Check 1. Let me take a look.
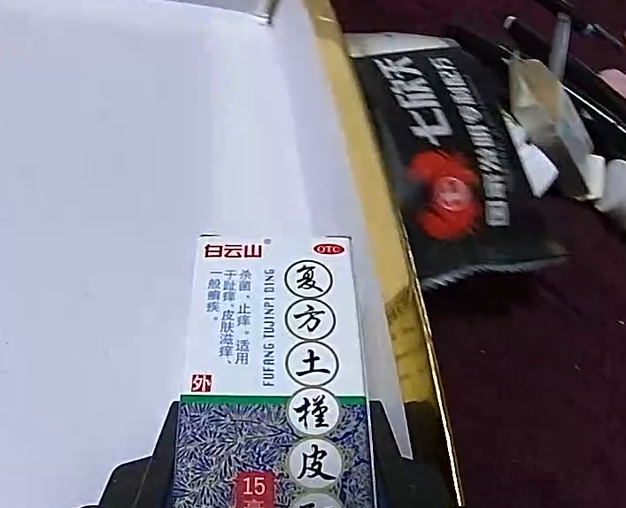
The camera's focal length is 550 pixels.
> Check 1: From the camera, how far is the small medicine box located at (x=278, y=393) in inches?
3.9 inches.
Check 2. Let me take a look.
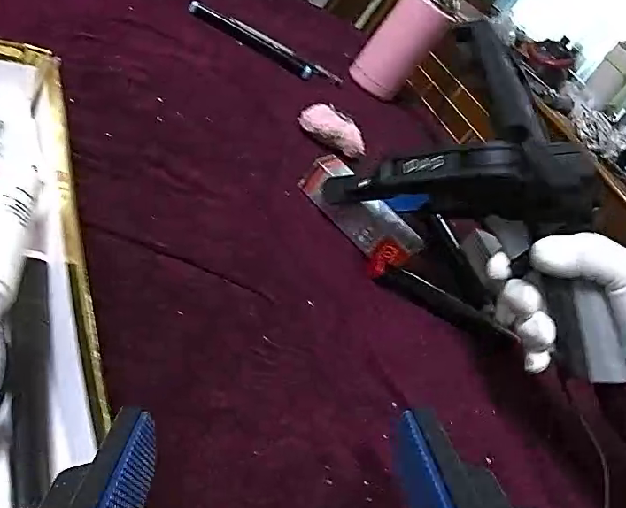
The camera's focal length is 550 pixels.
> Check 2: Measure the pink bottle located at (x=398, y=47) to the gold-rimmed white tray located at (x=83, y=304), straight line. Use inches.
21.8 inches.
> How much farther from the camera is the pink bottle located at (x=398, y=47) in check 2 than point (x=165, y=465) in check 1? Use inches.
21.0 inches.
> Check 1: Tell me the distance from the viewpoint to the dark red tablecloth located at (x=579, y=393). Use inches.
7.3 inches.
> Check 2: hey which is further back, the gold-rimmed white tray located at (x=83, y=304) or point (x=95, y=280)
Point (x=95, y=280).
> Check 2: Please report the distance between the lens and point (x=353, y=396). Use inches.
11.0 inches.
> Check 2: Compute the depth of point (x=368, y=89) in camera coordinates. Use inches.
25.8 inches.
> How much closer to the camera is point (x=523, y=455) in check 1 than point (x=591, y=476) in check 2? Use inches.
8.1 inches.
